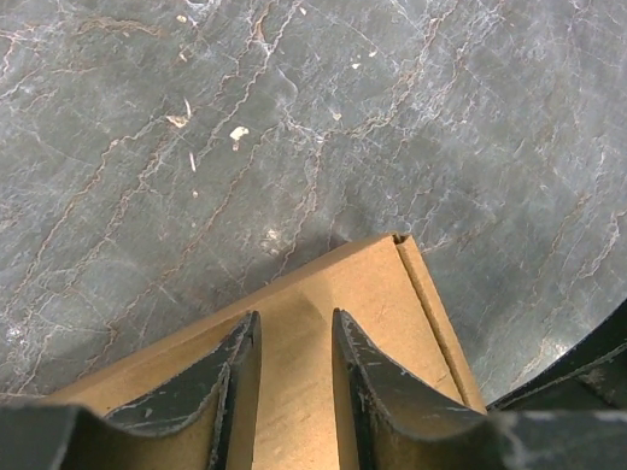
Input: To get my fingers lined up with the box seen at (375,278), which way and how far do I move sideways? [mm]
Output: It's 28 millimeters to the right.
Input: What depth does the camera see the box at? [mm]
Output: Somewhere near 165 millimeters.
